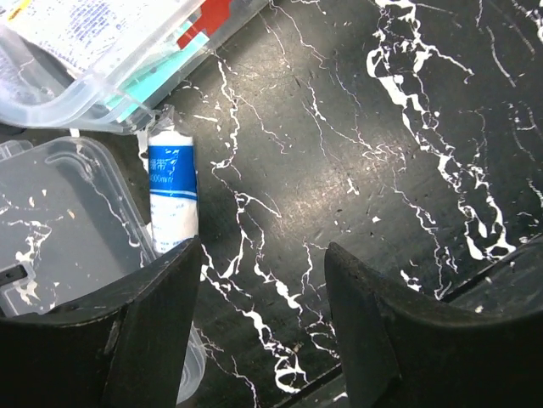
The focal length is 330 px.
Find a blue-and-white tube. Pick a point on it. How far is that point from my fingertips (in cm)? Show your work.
Where the fingertips would meet: at (261, 248), depth ≈ 14.9 cm
Blue-and-white tube: at (172, 172), depth ≈ 22.0 cm
Ahead = object depth - fingertip depth = 22.0 - 14.9 = 7.1 cm
Right of the fingertips ≈ -6.0 cm
Down from the fingertips ≈ -4.1 cm
Total distance = √(ahead² + right² + down²) = √(7.1² + (-6.0)² + (-4.1)²) = 10.2 cm
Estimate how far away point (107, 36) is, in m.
0.193
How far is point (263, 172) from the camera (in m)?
0.260
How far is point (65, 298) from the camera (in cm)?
25.6
